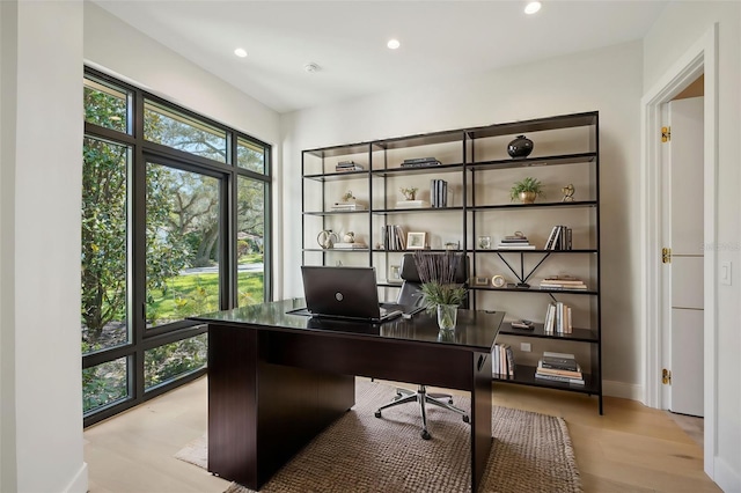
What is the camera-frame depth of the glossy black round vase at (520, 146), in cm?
302.0
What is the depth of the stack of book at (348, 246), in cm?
378.5
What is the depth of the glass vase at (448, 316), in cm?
174.0
